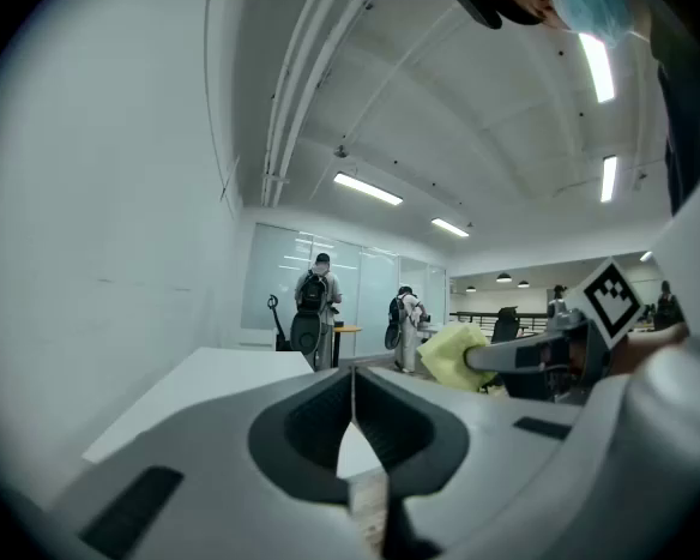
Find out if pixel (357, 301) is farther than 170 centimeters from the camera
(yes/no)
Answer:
Yes
